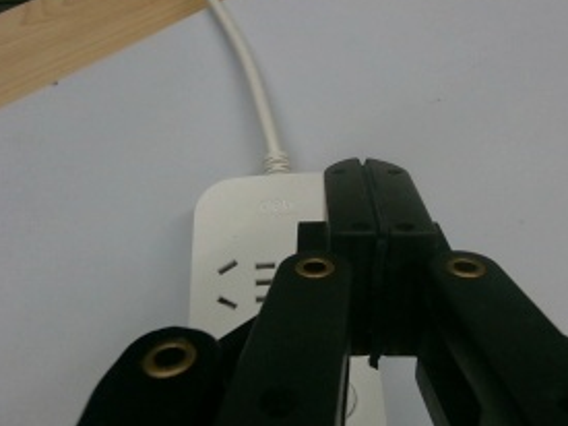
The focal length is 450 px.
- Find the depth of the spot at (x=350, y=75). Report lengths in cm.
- 25.4 centimetres from the camera.
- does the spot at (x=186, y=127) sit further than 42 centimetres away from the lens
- no
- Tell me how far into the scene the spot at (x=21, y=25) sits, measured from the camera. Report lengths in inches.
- Approximately 12.5 inches.
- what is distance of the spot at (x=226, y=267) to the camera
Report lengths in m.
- About 0.174 metres.
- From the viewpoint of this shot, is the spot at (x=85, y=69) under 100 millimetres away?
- no
